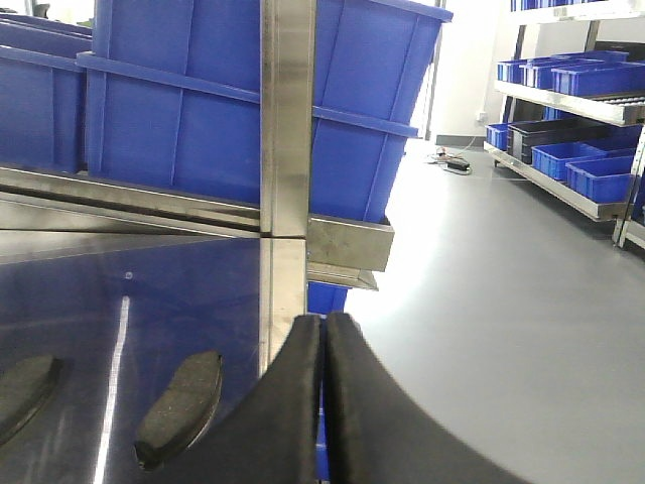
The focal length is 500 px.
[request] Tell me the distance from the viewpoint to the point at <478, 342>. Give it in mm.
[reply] About 2169 millimeters.
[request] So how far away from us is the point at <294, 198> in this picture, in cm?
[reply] About 65.1 centimeters.
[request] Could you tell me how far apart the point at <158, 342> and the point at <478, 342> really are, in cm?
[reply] About 197.0 centimeters.
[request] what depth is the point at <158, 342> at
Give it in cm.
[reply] About 42.3 centimeters.
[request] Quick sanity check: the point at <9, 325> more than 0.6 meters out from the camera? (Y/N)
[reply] N.
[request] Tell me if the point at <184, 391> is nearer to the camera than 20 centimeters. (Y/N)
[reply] N.
